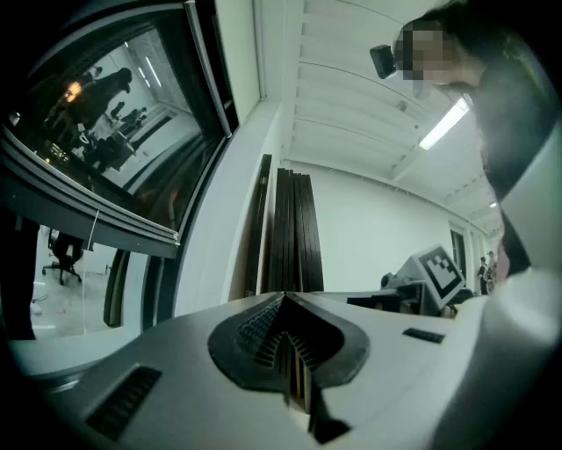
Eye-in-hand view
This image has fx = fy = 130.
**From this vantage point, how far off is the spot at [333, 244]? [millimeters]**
1593 mm

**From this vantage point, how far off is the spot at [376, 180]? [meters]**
2.028 m

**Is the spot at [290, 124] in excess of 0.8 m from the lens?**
yes

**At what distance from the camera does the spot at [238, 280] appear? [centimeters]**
64.6 cm

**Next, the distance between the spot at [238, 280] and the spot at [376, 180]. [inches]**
103.4 in

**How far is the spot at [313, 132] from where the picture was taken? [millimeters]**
1598 mm

